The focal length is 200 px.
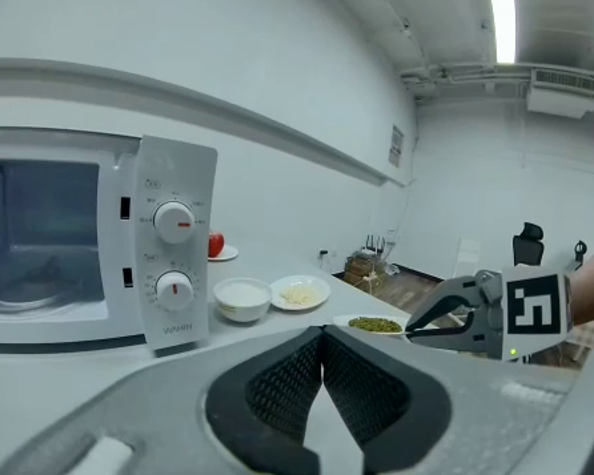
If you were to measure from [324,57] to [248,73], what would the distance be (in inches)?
31.23

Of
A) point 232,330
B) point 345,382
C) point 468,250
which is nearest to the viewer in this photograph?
point 345,382

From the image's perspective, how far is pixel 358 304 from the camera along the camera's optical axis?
1.416 feet

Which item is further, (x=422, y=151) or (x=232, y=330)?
(x=422, y=151)

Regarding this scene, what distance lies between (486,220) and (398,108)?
2088 mm

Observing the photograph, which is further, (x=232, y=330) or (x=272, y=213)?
(x=272, y=213)

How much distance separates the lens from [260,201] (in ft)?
5.11

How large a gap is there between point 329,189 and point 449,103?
274.3 cm

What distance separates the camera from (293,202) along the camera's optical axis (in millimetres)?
1771

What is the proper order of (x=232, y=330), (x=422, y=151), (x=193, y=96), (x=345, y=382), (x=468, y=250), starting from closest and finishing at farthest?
(x=345, y=382) → (x=232, y=330) → (x=193, y=96) → (x=468, y=250) → (x=422, y=151)

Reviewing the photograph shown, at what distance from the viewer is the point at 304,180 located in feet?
5.86

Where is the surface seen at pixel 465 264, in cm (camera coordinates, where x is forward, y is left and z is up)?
(165.0, -172.5, -29.8)

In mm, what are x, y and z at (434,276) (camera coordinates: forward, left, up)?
(2719, -2161, -641)

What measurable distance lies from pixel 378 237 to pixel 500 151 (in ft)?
7.55

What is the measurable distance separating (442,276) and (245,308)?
3.33m

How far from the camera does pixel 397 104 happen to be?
228.6 centimetres

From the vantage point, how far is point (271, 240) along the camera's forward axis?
1717 mm

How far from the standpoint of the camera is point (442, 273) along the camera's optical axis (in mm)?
2623

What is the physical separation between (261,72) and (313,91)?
482mm

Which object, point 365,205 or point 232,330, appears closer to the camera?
point 232,330

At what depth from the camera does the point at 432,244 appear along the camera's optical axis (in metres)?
2.74

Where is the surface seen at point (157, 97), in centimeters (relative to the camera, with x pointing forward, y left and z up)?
(92.2, 83.4, 78.9)

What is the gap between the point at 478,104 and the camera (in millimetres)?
1992
